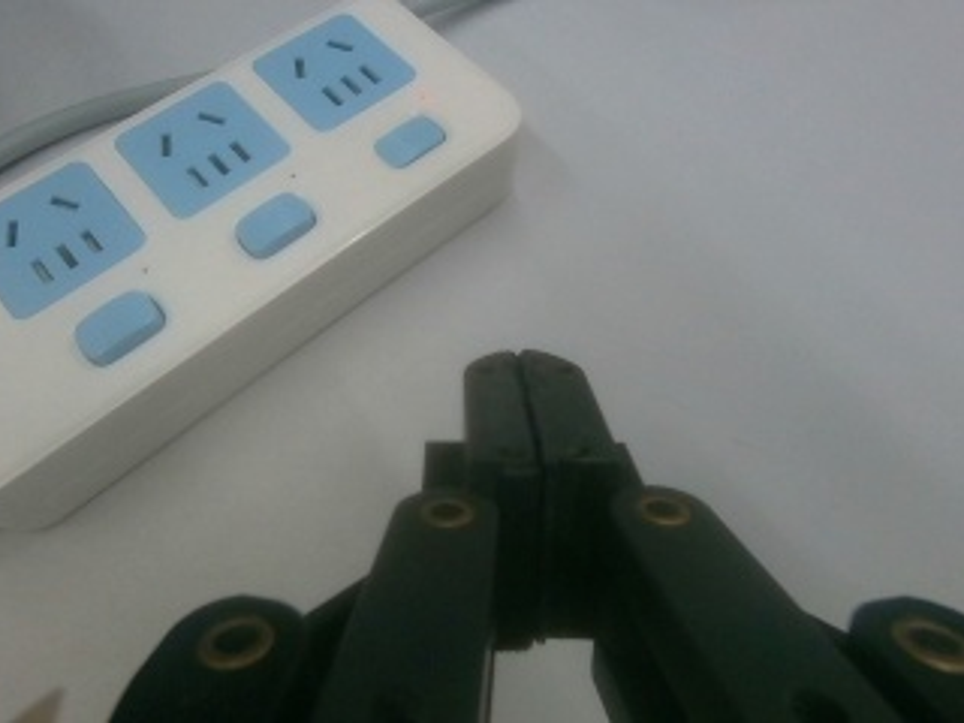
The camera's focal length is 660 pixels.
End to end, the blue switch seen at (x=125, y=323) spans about 1.8 centimeters.
